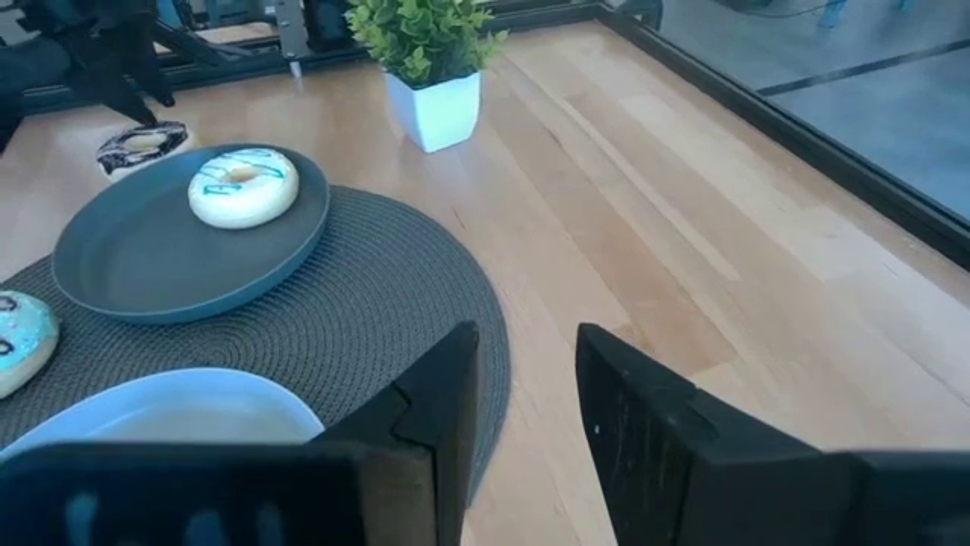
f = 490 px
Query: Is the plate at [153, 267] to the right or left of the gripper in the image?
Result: Left.
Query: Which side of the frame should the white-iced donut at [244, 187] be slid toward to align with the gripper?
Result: Right.
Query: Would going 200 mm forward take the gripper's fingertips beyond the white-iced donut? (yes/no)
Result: No.
